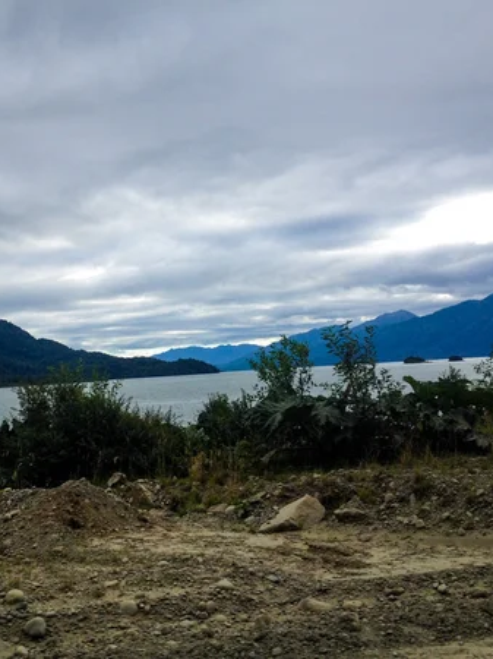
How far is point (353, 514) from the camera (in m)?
6.69
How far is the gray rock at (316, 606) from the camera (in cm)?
409.8
